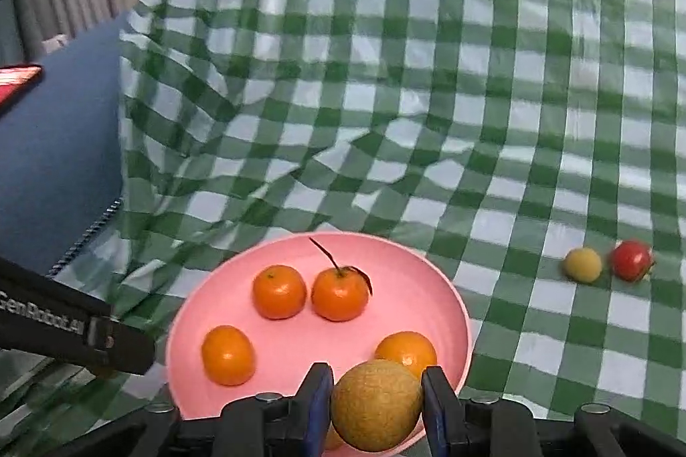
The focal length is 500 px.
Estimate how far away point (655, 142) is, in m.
0.450
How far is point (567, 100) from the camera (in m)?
0.487
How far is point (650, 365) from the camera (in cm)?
30.2
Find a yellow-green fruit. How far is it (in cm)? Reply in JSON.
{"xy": [377, 395], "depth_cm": 12.6}
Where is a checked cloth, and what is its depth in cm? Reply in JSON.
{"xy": [492, 42], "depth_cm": 50.2}
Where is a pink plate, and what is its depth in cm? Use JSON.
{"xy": [415, 296], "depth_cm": 34.9}
